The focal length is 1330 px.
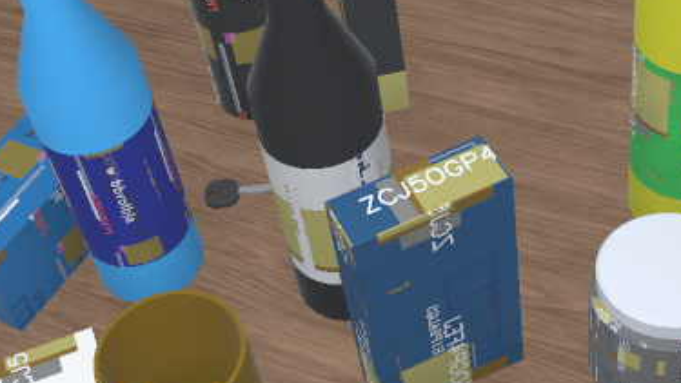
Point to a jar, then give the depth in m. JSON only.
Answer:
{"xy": [667, 316], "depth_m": 0.729}

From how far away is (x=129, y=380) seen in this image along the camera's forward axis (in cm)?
81.0

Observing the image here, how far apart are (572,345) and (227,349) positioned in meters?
0.218

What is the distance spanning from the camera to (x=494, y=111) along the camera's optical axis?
98.8 centimetres

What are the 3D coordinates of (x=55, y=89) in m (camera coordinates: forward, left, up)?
(0.770, 0.166, 0.059)

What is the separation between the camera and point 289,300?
0.897 meters

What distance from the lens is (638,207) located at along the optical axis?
0.892m

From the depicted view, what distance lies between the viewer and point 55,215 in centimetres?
90.2

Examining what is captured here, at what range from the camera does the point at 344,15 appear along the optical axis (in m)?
0.928

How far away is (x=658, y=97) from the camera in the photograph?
80.2cm

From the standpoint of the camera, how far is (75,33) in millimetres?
759

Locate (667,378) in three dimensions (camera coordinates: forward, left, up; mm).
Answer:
(757, -185, -106)

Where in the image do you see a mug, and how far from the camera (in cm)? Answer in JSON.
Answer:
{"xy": [186, 373], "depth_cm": 84.5}
